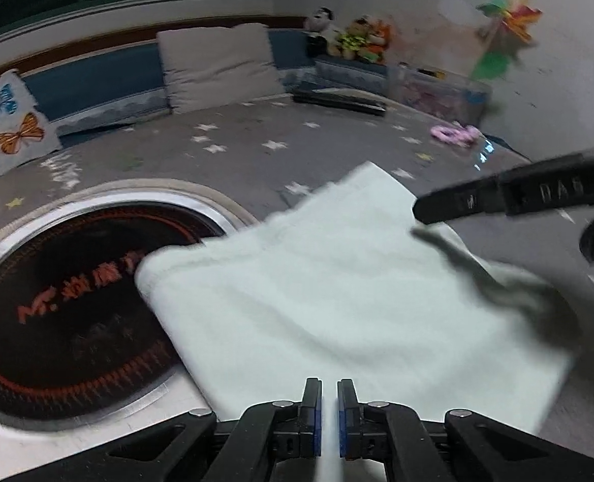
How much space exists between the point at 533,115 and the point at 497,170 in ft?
4.177

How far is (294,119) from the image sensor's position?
0.556 metres

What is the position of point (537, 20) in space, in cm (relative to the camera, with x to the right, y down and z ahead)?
(92.0, -94.8, 112.0)

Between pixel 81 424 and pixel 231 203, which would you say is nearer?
pixel 81 424

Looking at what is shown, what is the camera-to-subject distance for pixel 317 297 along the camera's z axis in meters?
0.199

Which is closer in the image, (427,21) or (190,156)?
(190,156)

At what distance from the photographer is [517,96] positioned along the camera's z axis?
1.401m

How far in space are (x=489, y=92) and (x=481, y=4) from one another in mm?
424

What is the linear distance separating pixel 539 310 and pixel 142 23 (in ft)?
8.586

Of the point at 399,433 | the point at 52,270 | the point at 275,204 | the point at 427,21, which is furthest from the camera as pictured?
the point at 427,21

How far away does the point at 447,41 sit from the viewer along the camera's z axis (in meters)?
1.580

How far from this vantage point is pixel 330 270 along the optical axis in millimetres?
211

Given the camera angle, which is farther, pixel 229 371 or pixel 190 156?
pixel 190 156

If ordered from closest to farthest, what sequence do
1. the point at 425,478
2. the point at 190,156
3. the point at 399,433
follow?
the point at 425,478, the point at 399,433, the point at 190,156

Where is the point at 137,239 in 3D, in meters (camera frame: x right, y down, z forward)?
(-0.133, -0.005, 0.298)

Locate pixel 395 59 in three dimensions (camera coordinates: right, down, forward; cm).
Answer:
(50.6, -101.0, 186.3)

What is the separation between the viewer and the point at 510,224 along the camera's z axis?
1.108ft

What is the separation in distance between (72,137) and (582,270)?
184.4 cm

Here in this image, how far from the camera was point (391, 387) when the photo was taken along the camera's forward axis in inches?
6.54

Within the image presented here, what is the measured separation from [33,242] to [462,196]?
355mm

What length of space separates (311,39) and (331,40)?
11.5 centimetres

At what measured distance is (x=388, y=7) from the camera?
1.762m

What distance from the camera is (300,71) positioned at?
2.071 m
